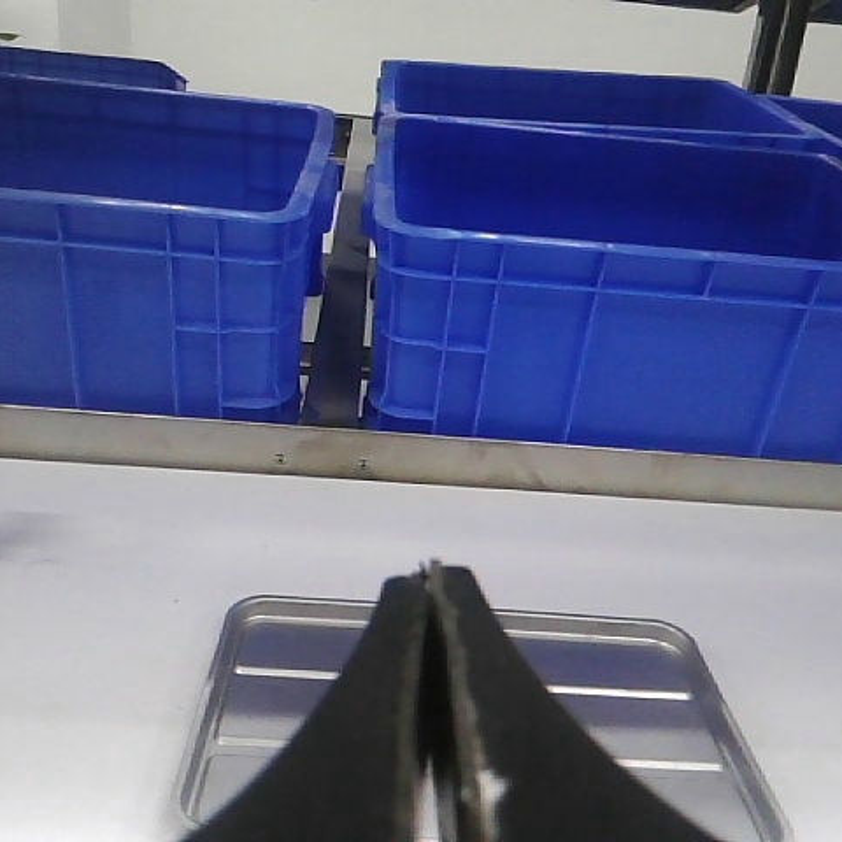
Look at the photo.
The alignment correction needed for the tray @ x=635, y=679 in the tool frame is 0.104 m right and 0.208 m down.
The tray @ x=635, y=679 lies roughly 0.346 m from the fingertips.
